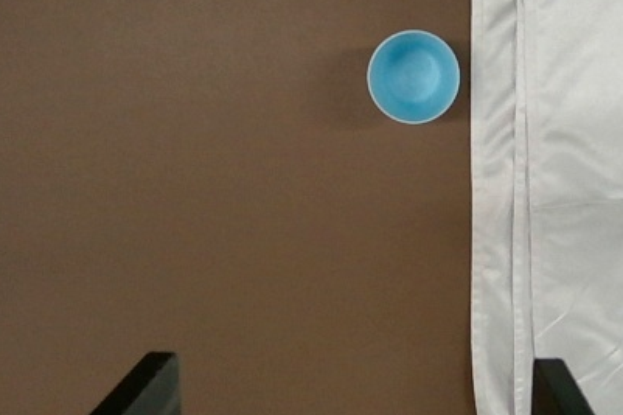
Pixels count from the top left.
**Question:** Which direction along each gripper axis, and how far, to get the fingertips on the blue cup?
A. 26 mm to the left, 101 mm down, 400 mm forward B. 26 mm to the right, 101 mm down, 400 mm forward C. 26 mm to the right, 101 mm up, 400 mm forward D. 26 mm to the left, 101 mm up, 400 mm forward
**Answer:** C. 26 mm to the right, 101 mm up, 400 mm forward

